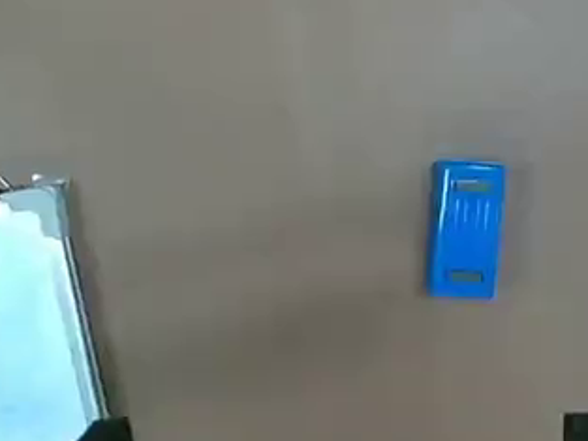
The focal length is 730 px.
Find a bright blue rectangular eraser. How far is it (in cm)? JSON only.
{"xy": [470, 188], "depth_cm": 56.3}
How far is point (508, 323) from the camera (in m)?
0.609
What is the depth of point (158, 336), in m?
0.617
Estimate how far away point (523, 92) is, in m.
0.594
